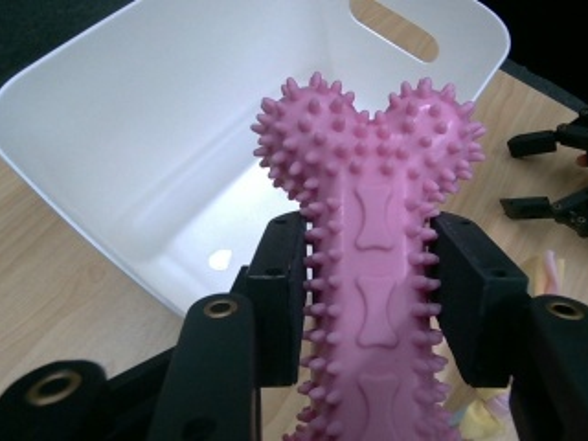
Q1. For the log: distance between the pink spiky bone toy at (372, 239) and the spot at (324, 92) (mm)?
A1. Approx. 36 mm.

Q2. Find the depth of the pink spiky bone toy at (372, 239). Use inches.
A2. Approx. 3 in.

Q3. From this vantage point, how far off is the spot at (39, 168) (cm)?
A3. Approx. 22 cm.

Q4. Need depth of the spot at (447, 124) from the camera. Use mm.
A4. Approx. 86 mm.

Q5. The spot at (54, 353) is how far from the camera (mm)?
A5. Approx. 291 mm.

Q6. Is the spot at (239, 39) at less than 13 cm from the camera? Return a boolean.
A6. False

